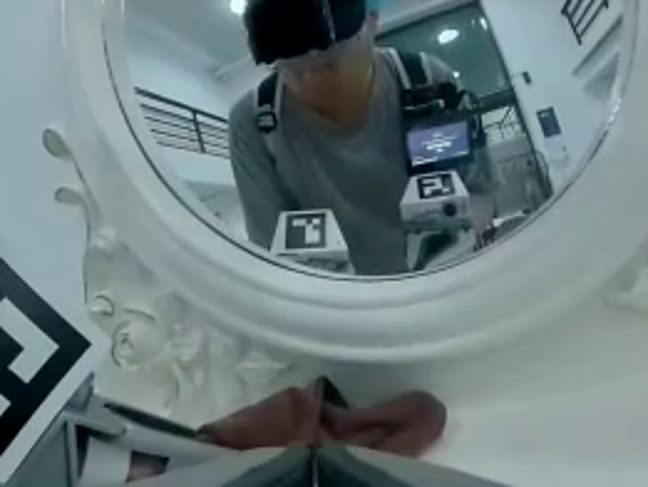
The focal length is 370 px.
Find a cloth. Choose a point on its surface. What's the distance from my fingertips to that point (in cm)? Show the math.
Where the fingertips would meet: at (298, 445), depth: about 10.7 cm
Cloth: at (299, 416), depth: about 21.8 cm
Forward = object depth - fingertip depth = 21.8 - 10.7 = 11.1 cm
Right of the fingertips: about -0.6 cm
Down from the fingertips: about 3.6 cm
Straight-line distance = sqrt(forward^2 + right^2 + down^2) = sqrt(11.1^2 + (-0.6)^2 + 3.6^2) = 11.7 cm
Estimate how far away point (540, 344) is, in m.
0.211
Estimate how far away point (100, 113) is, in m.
0.295
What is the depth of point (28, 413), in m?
0.102
